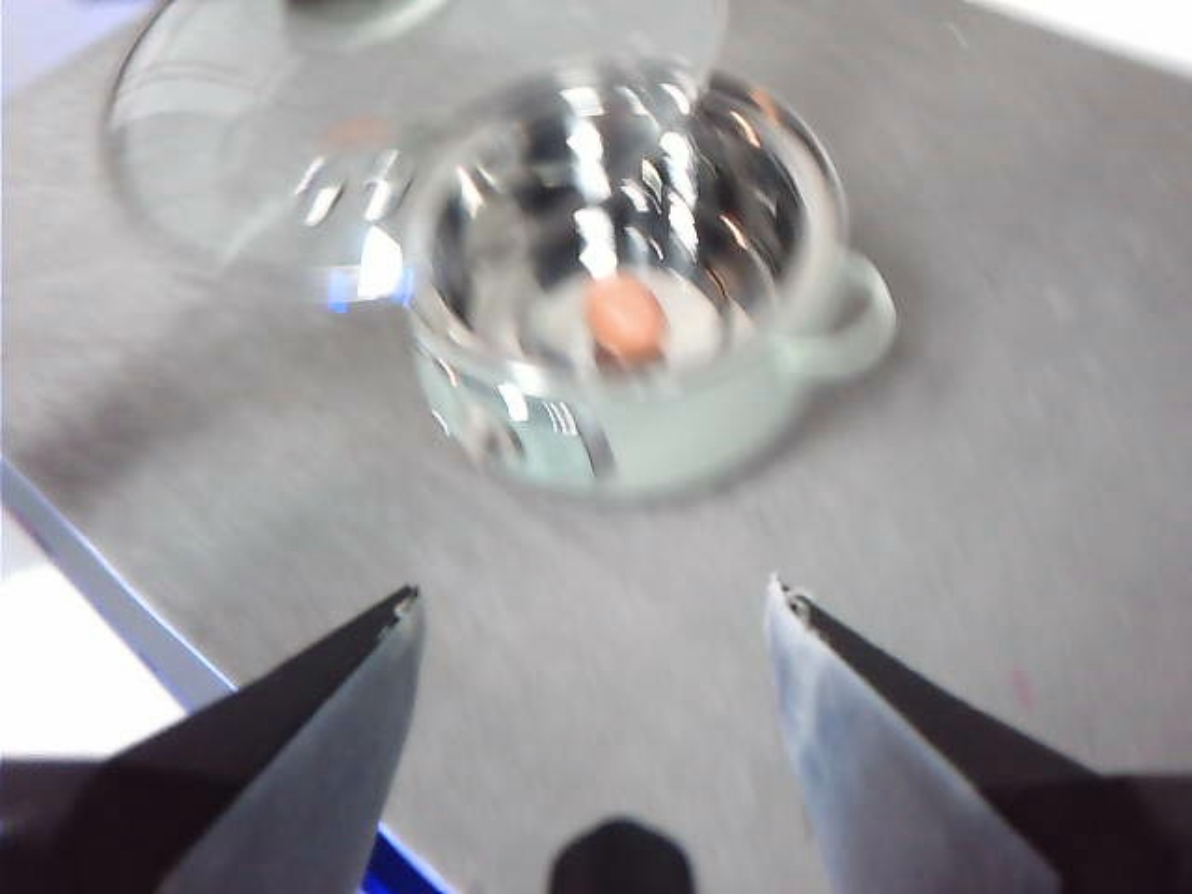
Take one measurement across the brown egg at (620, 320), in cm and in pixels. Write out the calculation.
True span ≈ 4.4 cm
Edges: (589, 328), (661, 310)
Span in pixels = √((661 - 589)² + (328 - 310)²) = 74 px
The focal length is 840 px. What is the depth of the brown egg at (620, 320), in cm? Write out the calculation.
Depth = focal length · true span / span in pixels = 840 · 4.4 / 74 = 49.9 cm
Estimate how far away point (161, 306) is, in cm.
60.8
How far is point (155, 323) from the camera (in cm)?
60.0
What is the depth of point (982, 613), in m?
0.448
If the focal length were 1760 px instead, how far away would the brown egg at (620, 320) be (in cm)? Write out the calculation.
Depth = focal length · true span / span in pixels = 1760 · 4.4 / 74 = 104.6 cm
